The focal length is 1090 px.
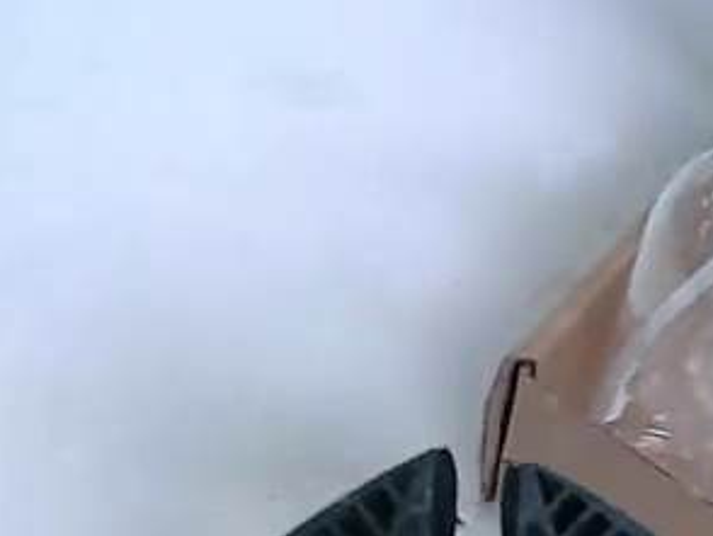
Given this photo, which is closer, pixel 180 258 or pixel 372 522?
pixel 372 522

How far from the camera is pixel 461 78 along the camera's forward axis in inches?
12.29

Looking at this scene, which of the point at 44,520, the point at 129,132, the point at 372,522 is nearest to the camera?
the point at 372,522

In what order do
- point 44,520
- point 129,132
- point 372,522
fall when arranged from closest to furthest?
1. point 372,522
2. point 44,520
3. point 129,132

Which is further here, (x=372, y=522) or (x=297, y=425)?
(x=297, y=425)

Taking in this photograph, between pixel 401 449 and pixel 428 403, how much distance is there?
1.3 centimetres

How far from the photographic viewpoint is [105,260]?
0.865 ft

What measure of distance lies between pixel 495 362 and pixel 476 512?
1.55 inches

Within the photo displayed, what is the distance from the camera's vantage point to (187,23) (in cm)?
31.9

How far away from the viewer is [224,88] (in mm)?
303

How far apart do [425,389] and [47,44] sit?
0.143 meters

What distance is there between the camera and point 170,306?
25.6 centimetres

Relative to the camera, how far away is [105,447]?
23.2cm

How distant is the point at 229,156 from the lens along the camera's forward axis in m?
0.287

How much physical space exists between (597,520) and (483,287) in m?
0.151

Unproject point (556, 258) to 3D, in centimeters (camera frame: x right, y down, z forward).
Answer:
(5.0, -0.3, 27.1)

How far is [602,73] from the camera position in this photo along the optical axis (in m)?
0.317

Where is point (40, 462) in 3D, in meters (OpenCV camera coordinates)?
(-0.063, 0.039, 0.230)

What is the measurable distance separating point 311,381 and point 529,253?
0.219 feet

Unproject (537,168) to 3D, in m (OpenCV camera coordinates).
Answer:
(0.048, -0.027, 0.291)

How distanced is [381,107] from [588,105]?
5.9cm

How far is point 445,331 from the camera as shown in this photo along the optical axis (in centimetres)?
25.5

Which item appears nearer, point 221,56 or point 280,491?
point 280,491
